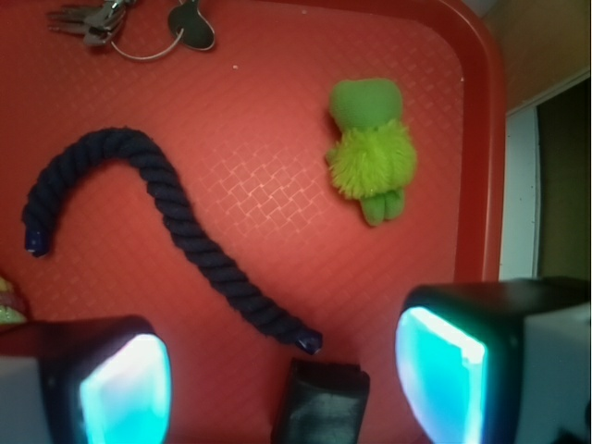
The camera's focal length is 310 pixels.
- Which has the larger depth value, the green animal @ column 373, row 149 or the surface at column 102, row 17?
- the surface at column 102, row 17
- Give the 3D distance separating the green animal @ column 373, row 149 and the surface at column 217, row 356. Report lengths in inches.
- 5.5 inches
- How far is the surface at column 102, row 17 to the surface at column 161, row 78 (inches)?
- 2.1 inches
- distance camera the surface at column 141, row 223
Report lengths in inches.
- 6.9 inches
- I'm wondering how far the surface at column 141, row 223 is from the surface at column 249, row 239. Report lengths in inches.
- 2.5 inches
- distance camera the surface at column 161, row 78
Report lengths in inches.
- 7.1 inches
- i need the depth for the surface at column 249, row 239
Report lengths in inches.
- 6.9 inches
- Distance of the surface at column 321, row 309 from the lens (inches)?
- 6.8 inches
